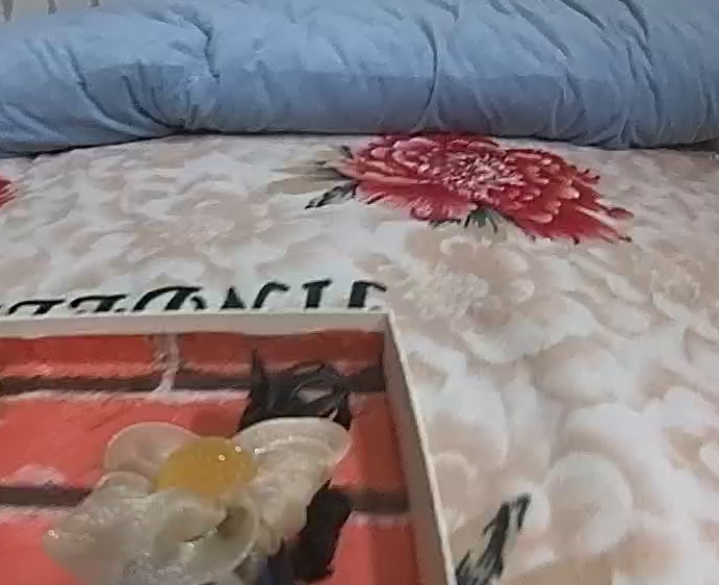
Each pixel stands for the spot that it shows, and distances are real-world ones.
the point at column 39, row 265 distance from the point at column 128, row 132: 29 cm
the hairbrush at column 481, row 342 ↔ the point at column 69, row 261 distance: not in the image
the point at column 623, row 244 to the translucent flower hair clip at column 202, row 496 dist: 47 cm
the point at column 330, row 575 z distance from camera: 23 cm
